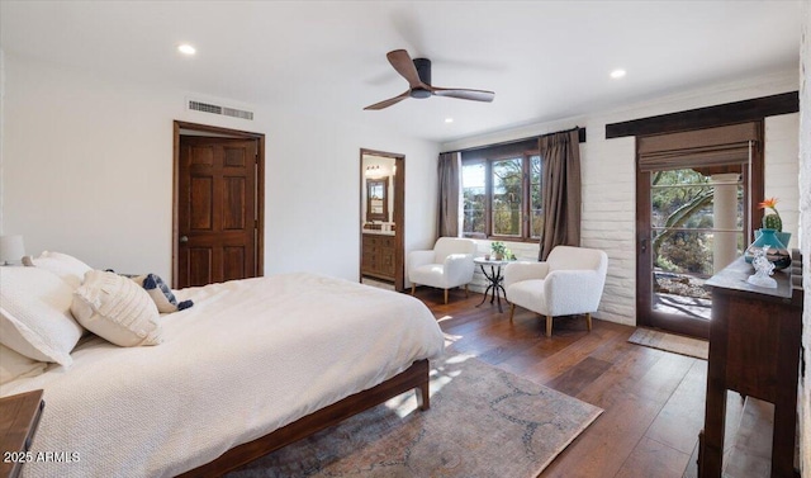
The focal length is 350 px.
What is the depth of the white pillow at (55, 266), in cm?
180.4
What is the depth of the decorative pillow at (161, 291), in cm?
190.6
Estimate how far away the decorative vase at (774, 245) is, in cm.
188.7
